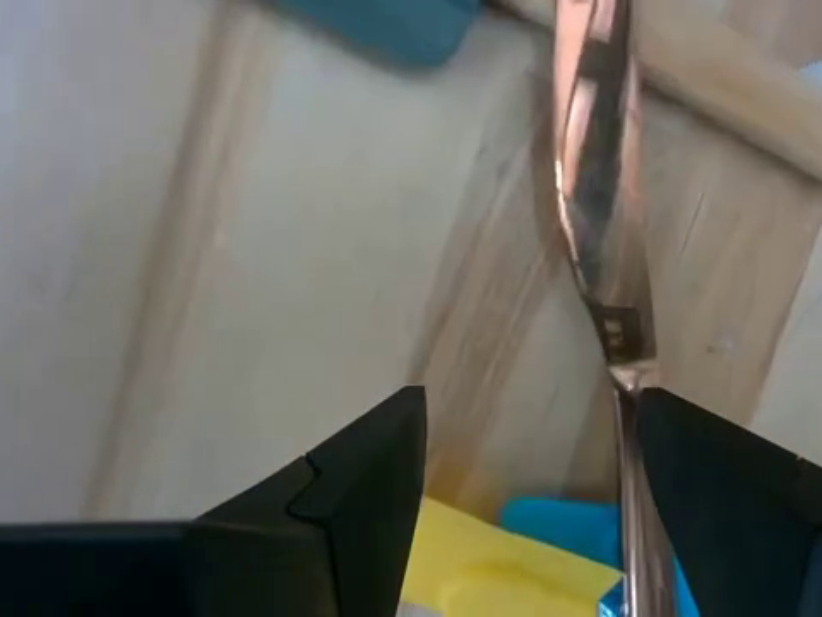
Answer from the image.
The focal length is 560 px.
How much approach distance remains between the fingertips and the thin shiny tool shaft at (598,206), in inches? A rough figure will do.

1 in

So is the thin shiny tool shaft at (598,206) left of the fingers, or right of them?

right

